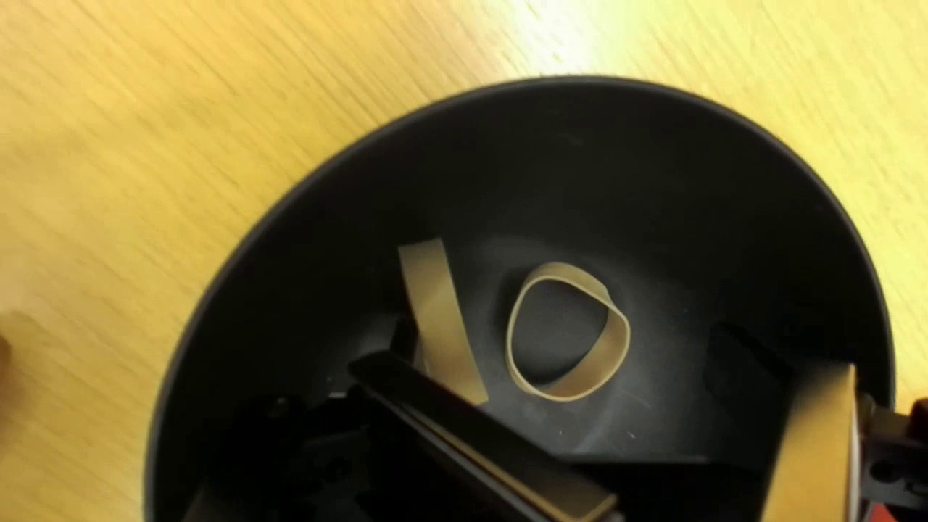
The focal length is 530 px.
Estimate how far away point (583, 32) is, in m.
0.164
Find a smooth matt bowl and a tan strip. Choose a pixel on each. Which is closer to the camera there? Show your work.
Smooth matt bowl: at (604, 175), depth ≈ 14.9 cm
Tan strip: at (604, 357), depth ≈ 18.8 cm
Comparison: 14.9 < 18.8
Answer: smooth matt bowl
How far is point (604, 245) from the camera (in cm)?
17.2
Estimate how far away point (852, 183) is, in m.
0.194
